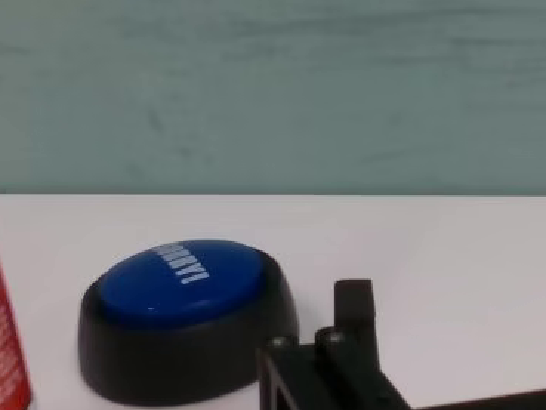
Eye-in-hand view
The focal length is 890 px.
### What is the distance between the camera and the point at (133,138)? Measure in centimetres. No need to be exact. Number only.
55

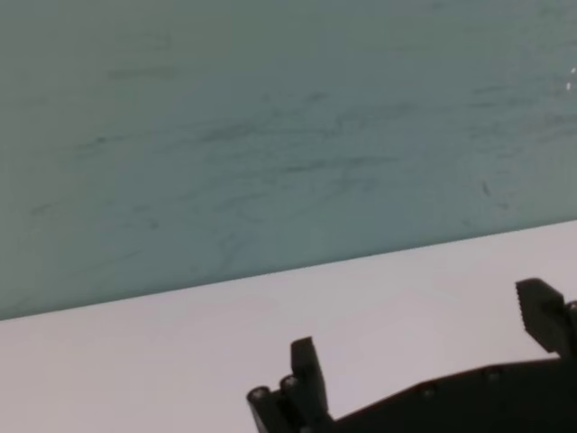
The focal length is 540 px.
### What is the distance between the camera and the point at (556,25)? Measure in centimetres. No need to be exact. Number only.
47

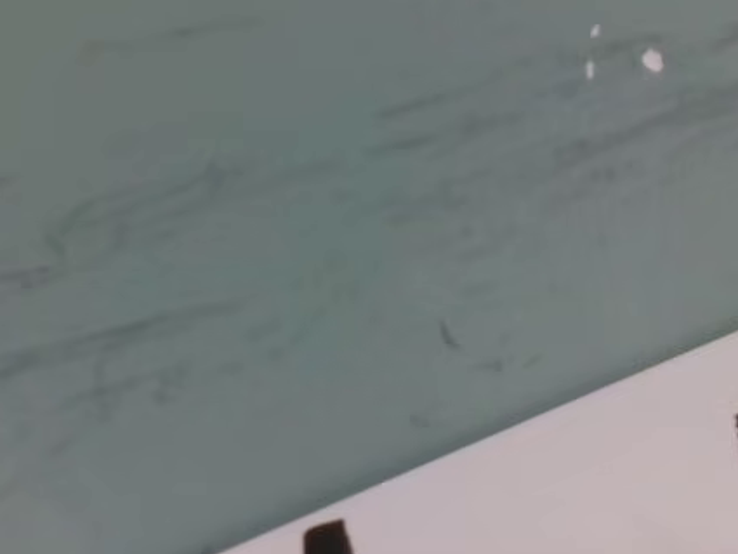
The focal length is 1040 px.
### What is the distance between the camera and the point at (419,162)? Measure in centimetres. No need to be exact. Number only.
39

